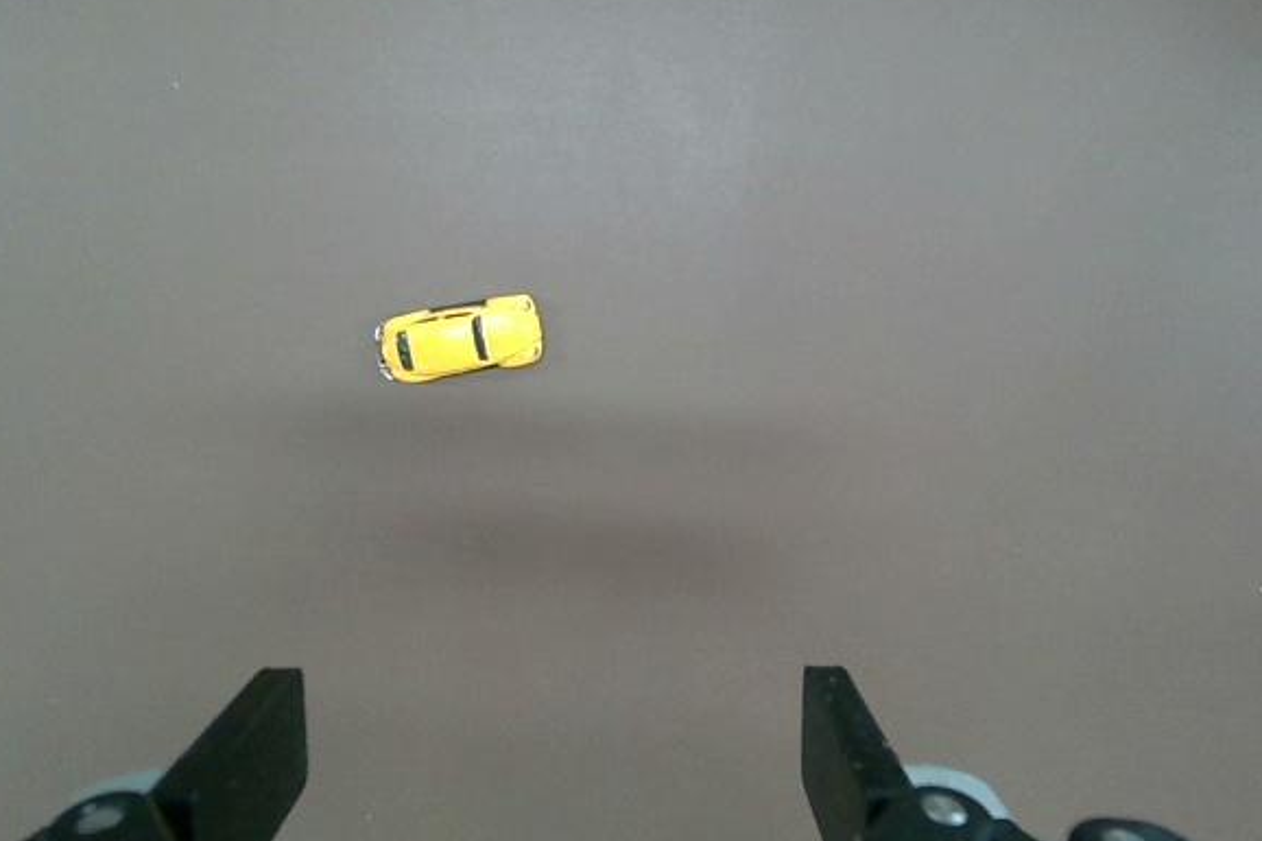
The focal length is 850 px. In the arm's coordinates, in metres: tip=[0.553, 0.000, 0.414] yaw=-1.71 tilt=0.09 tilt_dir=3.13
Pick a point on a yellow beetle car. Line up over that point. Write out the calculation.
Yellow beetle car: at (479, 335)
Where the gripper would land: (587, 345)
Gap right in the image ≈ -0.068 m
Gap up in the image ≈ 0.013 m
Image right, in the arm's axes = (cos(yaw), sin(yaw)) = (cos(-1.71), sin(-1.71)) = (-0.139, -0.990)
Image up, in the arm's axes = (-sin(yaw), cos(yaw)) = (0.990, -0.139)
Move = gap right × image right + gap up × image up = -0.068 × (-0.139, -0.990) + 0.013 × (0.990, -0.139) = (0.022, 0.066) m
New position = tip + move = (0.553, 0.000) + (0.022, 0.066) = (0.575, 0.066) m
Distance to move = √(0.022² + 0.066²) = 0.070 m
Lined up already (within 0.02 m)? 0.070 ≥ 0.02, so no
